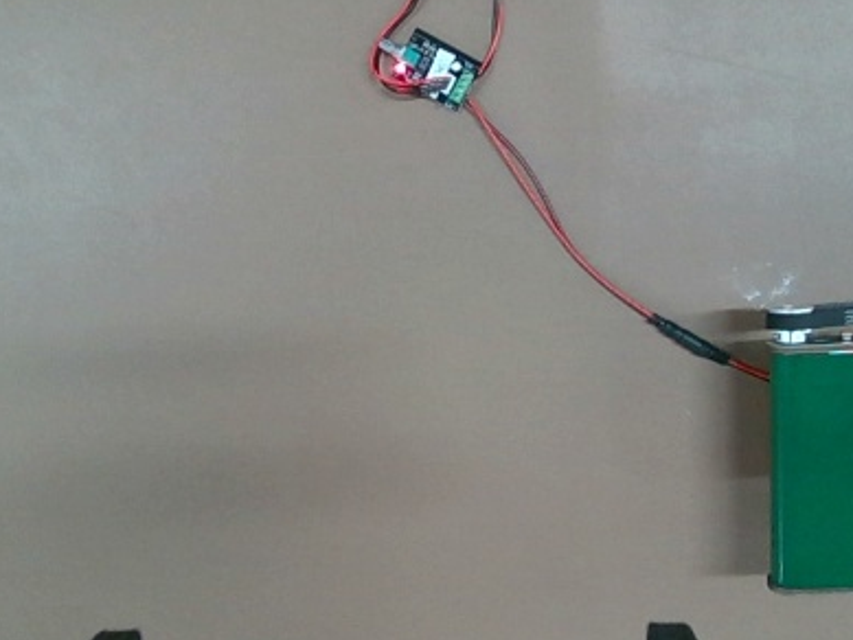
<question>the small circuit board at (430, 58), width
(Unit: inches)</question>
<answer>1.4</answer>
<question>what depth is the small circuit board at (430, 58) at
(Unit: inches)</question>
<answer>21.4</answer>
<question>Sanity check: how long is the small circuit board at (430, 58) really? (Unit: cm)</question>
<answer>4.9</answer>
